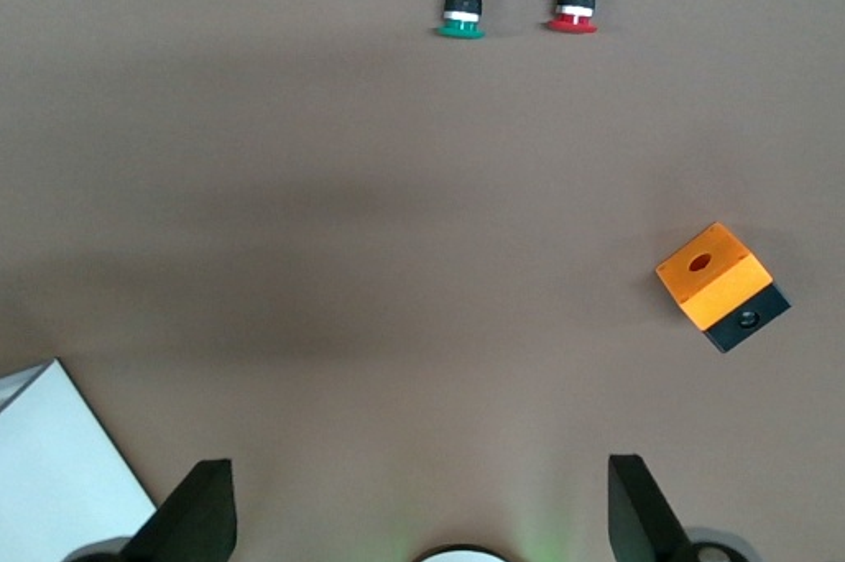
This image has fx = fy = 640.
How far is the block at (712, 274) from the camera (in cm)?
54.7
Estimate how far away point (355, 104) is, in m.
0.54
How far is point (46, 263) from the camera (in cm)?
58.9
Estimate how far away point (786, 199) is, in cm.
57.2
